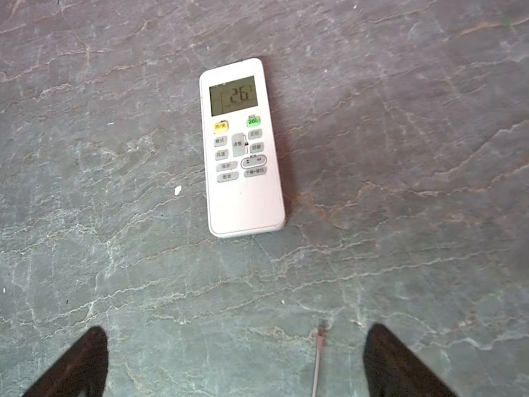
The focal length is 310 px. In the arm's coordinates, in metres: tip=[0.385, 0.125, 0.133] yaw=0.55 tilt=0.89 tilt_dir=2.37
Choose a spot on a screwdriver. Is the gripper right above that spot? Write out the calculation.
Screwdriver: at (314, 388)
Where the gripper would land: (284, 322)
Error right in the picture ≈ 0.016 m
Error up in the picture ≈ -0.033 m
Picture right, in the arm's axes = (cos(yaw), sin(yaw)) = (cos(0.55), sin(0.55)) = (0.853, 0.523)
Picture up, in the arm's axes = (-sin(yaw), cos(yaw)) = (-0.523, 0.853)
Move = error right × picture right + error up × picture up = 0.016 × (0.853, 0.523) + (-0.033) × (-0.523, 0.853) = (0.031, -0.020) m
New position = tip + move = (0.385, 0.125) + (0.031, -0.020) = (0.416, 0.105) m
Length of the move = √(0.031² + (-0.020)²) = 0.037 m
Lined up (within 0.02 m)? 0.037 ≥ 0.02, so no
